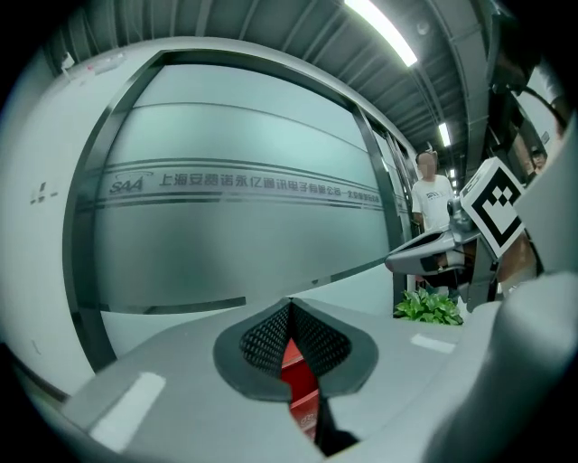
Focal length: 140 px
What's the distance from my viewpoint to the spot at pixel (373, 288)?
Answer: 88.4 centimeters
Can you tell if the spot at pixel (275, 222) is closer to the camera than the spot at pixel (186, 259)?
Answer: no
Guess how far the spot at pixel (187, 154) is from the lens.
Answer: 48.3 centimeters
